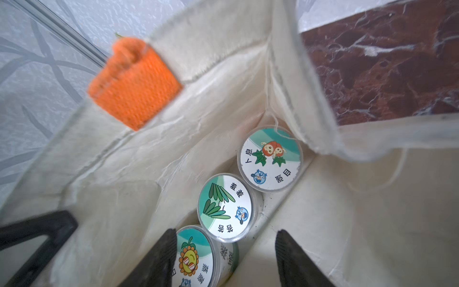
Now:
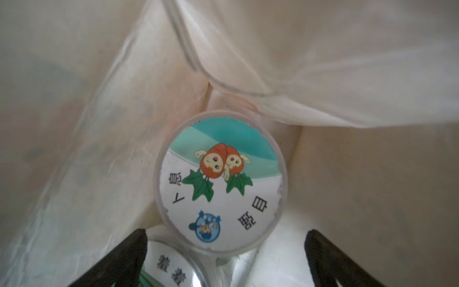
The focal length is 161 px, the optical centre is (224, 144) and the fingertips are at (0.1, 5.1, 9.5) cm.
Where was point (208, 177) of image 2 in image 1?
[264, 155]
